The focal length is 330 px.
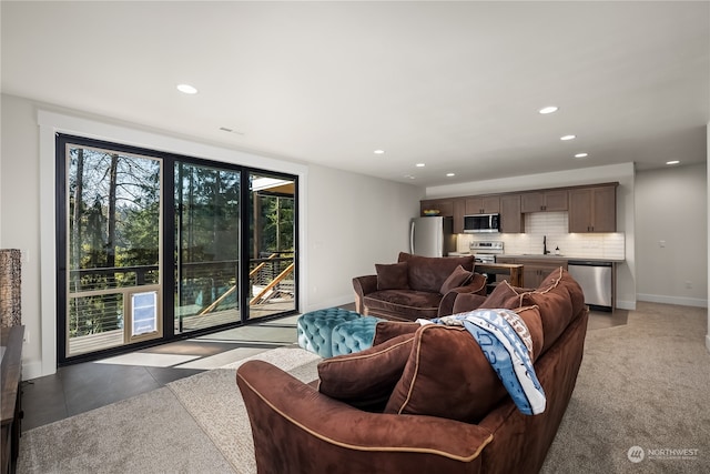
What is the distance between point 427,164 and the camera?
5465mm

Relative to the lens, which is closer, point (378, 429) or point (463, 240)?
point (378, 429)

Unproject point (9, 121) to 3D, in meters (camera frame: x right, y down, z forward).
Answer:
(-2.97, -0.99, 2.81)

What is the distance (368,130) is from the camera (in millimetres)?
3723

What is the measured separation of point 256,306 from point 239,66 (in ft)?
11.5

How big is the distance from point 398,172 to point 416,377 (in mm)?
5445

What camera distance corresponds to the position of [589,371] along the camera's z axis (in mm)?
3018

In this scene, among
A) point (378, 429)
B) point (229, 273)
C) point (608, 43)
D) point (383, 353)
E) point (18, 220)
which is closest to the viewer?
point (378, 429)

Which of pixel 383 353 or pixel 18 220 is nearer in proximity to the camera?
pixel 383 353

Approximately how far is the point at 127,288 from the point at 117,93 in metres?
2.03

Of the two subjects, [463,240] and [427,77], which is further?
[463,240]

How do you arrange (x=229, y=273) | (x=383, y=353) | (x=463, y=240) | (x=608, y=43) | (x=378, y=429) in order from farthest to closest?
(x=463, y=240) > (x=229, y=273) > (x=608, y=43) > (x=383, y=353) > (x=378, y=429)

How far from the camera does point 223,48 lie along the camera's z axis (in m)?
2.10

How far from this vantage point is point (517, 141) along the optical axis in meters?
4.13

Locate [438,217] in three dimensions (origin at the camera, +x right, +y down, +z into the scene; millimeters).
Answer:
(1838, -438, 7176)

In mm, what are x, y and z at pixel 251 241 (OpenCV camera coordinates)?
(-1493, 64, 4707)

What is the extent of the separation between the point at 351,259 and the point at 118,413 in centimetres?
419

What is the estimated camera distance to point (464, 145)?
14.3 ft

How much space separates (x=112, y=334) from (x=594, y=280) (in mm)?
6763

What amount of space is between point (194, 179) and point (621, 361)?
5.14 meters

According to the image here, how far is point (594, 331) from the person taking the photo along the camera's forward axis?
4.24 m

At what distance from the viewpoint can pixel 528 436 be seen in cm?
118

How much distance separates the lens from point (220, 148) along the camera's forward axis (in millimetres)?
4250
